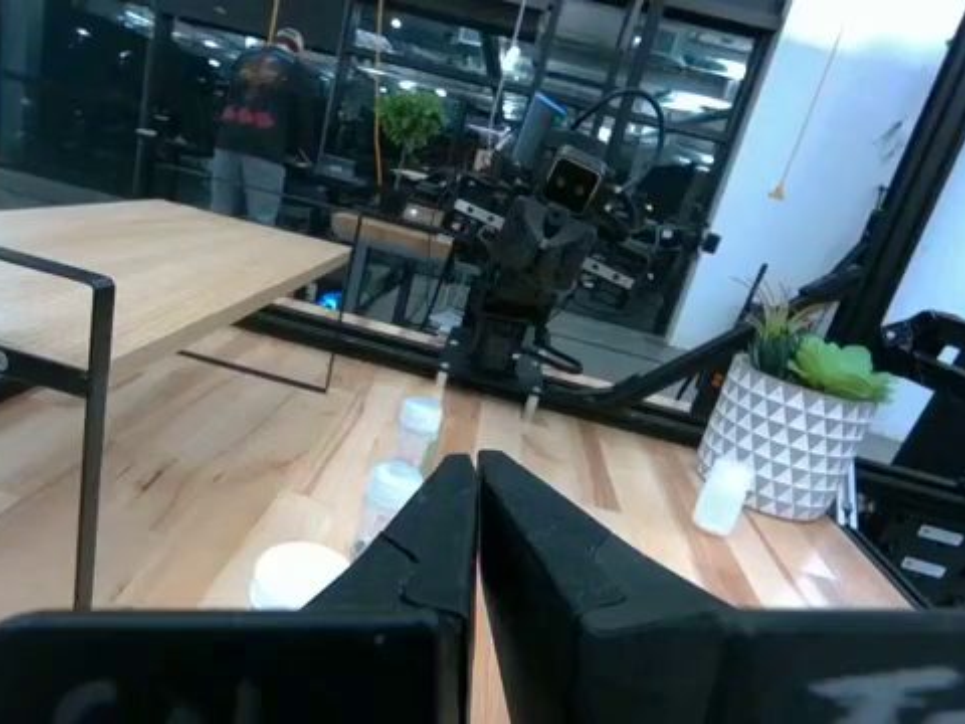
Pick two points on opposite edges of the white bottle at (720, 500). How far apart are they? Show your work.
True span ≈ 6.6 cm
Endpoints: (708, 532), (737, 461)
Apparent span = √((737 − 708)² + (532 − 461)²) = 77 px
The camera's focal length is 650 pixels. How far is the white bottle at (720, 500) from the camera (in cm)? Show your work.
Depth = focal length × true span / apparent span = 650 × 6.6 / 77 = 55.7 cm
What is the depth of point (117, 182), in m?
4.000
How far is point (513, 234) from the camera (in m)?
0.566
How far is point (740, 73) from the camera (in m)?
3.892
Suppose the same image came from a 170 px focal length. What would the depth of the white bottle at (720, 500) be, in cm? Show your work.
Depth = focal length × true span / apparent span = 170 × 6.6 / 77 = 14.6 cm
